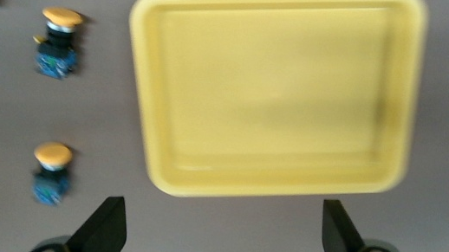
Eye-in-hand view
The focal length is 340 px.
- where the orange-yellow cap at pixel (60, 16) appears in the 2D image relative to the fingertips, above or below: above
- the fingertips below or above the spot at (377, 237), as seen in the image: above
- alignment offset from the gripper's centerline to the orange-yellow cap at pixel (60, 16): 20 cm left / 11 cm up
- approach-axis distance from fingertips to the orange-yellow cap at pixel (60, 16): 23 cm
